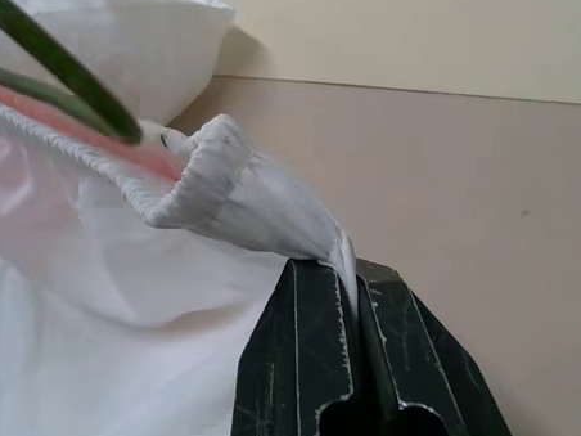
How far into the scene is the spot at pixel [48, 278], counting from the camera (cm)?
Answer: about 20.4 cm
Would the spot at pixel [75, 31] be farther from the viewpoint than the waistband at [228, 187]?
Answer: yep
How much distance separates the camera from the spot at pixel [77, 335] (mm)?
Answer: about 190 mm
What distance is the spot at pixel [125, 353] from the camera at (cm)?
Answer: about 17.0 cm
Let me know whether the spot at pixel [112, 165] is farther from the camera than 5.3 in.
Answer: nope
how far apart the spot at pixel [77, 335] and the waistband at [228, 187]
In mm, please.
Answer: about 139 mm
